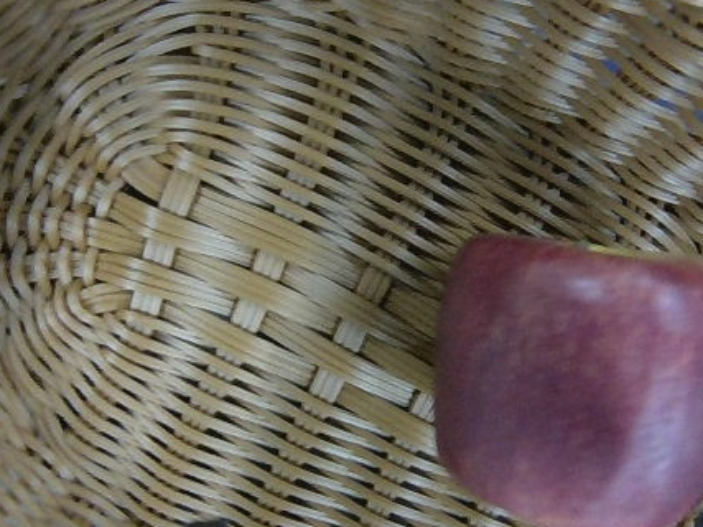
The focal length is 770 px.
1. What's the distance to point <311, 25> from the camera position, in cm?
22.0 centimeters
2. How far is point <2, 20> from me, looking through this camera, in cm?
19.8 centimeters
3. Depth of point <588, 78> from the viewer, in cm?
20.4 centimeters
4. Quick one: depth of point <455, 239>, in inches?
9.1 inches
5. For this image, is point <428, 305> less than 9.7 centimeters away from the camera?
no
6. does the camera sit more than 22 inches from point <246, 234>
no
